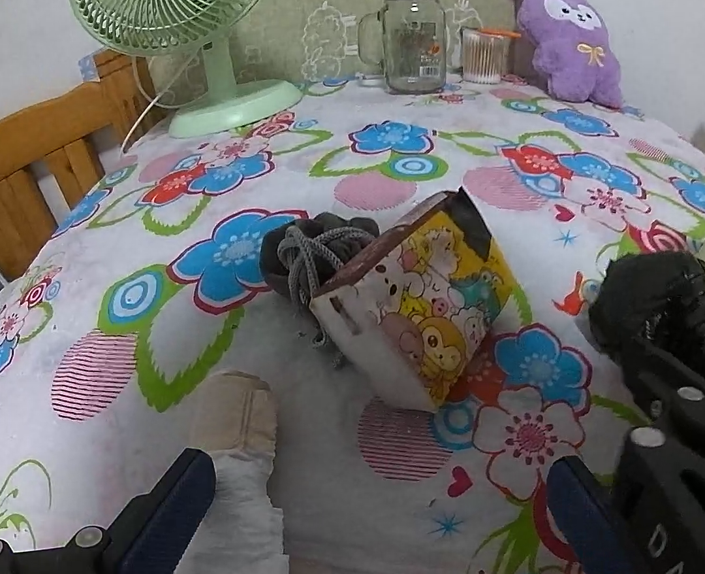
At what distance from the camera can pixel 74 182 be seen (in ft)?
1.897

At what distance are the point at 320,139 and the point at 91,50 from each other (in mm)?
485

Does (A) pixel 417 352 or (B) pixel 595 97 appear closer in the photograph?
(A) pixel 417 352

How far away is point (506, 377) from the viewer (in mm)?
144

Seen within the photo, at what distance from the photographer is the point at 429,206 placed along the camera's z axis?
14.9 cm

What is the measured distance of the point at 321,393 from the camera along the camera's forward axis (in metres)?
0.148

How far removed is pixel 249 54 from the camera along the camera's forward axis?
20.60 inches

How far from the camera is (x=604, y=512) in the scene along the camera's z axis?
2.22 inches

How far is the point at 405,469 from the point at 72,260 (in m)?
0.283

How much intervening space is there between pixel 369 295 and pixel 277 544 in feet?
0.251

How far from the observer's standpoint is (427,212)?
14.6cm

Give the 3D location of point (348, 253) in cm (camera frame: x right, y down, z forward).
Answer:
(-0.1, -1.2, 14.9)

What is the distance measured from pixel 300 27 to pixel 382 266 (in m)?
0.548

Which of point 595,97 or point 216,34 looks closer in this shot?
point 216,34

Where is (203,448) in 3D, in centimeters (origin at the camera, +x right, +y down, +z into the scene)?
(-5.1, 5.2, 12.0)

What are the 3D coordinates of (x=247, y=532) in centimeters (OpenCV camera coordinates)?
(-3.1, 6.8, 9.6)

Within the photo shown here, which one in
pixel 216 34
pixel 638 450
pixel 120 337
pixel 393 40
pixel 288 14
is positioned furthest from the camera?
pixel 288 14

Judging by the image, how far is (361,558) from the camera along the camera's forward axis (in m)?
0.101

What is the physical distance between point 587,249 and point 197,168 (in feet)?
1.045

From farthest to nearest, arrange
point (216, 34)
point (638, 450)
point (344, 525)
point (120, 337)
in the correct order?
point (216, 34), point (120, 337), point (344, 525), point (638, 450)

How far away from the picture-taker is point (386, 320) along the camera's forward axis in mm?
118

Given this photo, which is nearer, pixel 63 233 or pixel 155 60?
pixel 63 233

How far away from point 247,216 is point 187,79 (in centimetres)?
44.0
